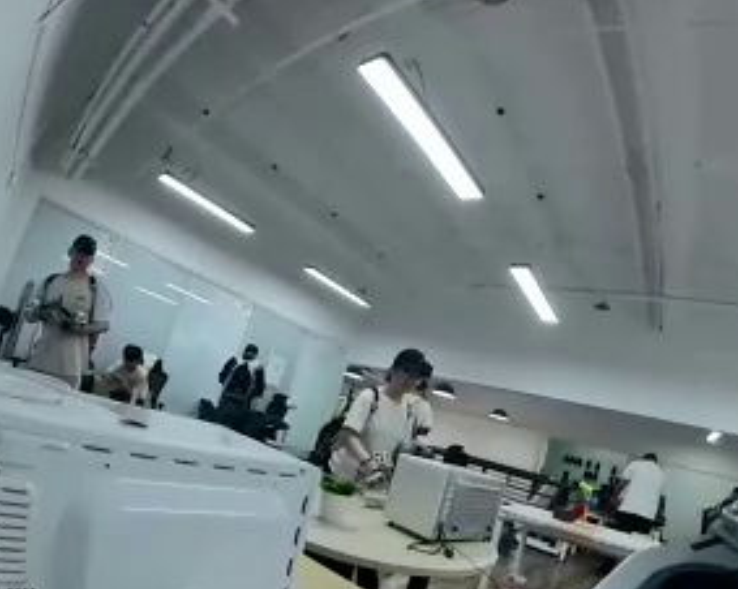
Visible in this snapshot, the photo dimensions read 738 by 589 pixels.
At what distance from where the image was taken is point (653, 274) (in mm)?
3592

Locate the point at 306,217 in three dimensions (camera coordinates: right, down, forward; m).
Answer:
(-0.891, -1.095, 5.979)

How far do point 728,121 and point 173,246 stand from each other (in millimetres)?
6159

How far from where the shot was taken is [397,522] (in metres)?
1.26

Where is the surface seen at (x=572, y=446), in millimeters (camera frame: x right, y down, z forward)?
(2775, 2028, 4645)

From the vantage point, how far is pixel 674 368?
4174 millimetres

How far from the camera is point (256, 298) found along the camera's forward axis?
6263 millimetres

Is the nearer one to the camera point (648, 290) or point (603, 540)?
point (603, 540)

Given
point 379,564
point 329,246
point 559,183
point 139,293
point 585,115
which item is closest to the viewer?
point 379,564

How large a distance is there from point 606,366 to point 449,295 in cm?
267.4

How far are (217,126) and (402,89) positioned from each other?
331.8cm

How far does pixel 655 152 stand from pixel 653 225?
0.80 m

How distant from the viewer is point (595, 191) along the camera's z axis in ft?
11.15

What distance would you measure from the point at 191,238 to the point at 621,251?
5.56 m

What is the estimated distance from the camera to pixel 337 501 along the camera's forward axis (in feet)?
3.88

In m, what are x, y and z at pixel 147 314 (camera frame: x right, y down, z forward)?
(-2.968, 0.131, 5.351)

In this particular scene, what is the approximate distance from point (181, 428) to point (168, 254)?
5720 millimetres

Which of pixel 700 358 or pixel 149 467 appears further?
pixel 700 358

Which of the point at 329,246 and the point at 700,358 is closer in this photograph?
the point at 700,358

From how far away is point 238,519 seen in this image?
0.41 metres

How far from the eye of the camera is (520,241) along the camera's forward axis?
4.69m

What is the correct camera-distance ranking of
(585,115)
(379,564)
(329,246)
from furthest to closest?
(329,246) > (585,115) > (379,564)

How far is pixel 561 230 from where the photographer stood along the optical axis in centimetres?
415.0
